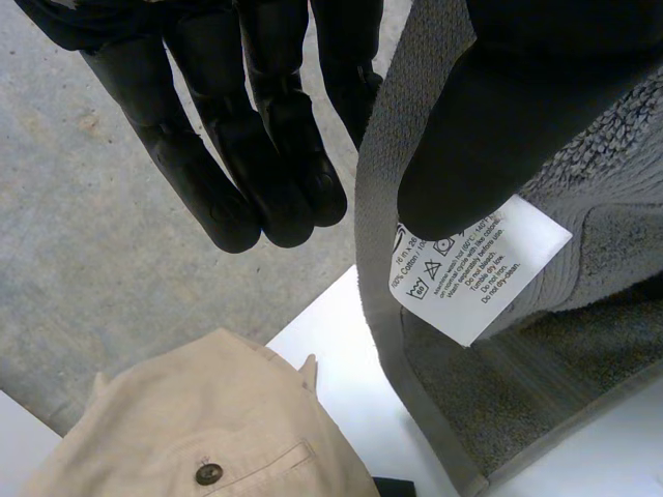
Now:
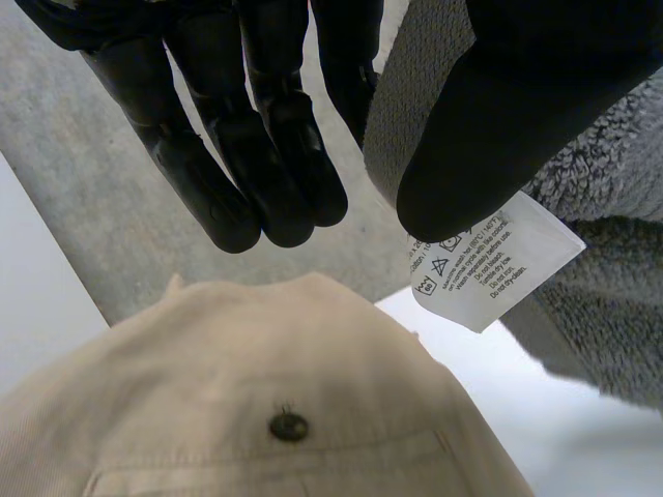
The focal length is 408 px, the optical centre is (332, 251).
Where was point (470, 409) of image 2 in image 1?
[328, 419]
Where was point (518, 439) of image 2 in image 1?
[383, 418]
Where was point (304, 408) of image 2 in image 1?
[216, 457]
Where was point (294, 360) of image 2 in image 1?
[208, 420]
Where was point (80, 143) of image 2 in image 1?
out of view
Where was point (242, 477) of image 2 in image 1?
out of view
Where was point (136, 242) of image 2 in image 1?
[52, 335]
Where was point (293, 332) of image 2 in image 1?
[206, 394]
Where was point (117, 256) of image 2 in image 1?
[36, 352]
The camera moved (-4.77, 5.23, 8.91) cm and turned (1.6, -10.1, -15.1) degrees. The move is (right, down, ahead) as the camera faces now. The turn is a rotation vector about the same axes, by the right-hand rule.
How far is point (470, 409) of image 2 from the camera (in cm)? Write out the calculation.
Same point in image 1: (328, 419)
Lens distortion: small
Corrected for the turn = (328, 419) rotated by (-1.6, 10.1, 15.1) degrees = (354, 436)
Disparity in x = 354 - 470 = -116 px
Pixels from centre = 354 - 332 = 22 px
Depth = (focal length * move right - pixels from centre * move ahead) / disparity = (408 * (-4.77) - 22 * 8.91) / (-116) = (-1946.16 - 196.02) / (-116) = -2142.18 / (-116) = 18.5 cm
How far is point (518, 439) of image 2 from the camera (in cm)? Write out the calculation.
Same point in image 1: (383, 418)
Lens distortion: small
Corrected for the turn = (383, 418) rotated by (-1.6, 10.1, 15.1) degrees = (409, 454)
Disparity in x = 409 - 518 = -109 px
Pixels from centre = 409 - 332 = 77 px
Depth = (focal length * move right - pixels from centre * move ahead) / disparity = (408 * (-4.77) - 77 * 8.91) / (-109) = (-1946.16 - 686.07) / (-109) = -2632.23 / (-109) = 24.1 cm
